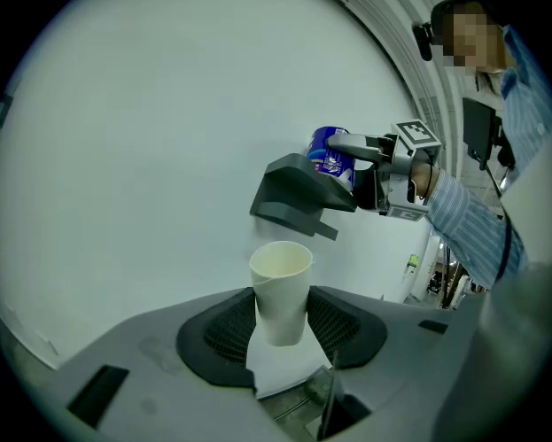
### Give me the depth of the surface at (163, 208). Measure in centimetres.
Approx. 17.5 centimetres

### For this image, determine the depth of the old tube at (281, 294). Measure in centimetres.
Approx. 7.4 centimetres

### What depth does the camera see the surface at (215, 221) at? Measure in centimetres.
Approx. 21.6 centimetres

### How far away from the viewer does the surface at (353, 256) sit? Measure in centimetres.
Approx. 41.7 centimetres

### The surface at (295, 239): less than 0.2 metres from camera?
No

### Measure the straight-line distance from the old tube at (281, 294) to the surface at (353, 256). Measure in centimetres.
Approx. 44.0 centimetres

